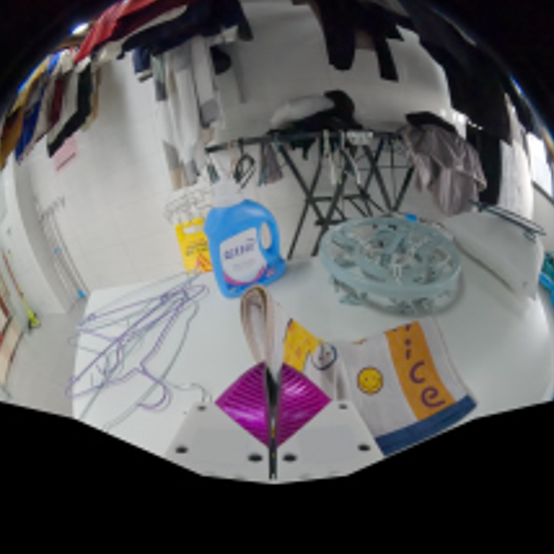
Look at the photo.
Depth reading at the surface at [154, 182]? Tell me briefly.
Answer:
Approximately 1.34m.
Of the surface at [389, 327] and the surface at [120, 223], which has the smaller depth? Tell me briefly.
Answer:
The surface at [389, 327], by the look of it.
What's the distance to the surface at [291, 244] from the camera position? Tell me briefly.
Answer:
1.70m.
